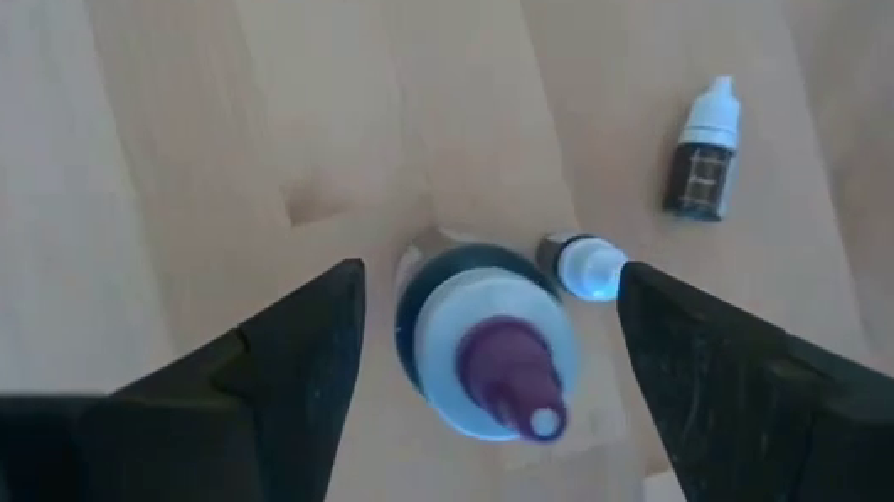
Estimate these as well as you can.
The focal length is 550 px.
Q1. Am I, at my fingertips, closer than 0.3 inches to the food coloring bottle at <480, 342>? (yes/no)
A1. No

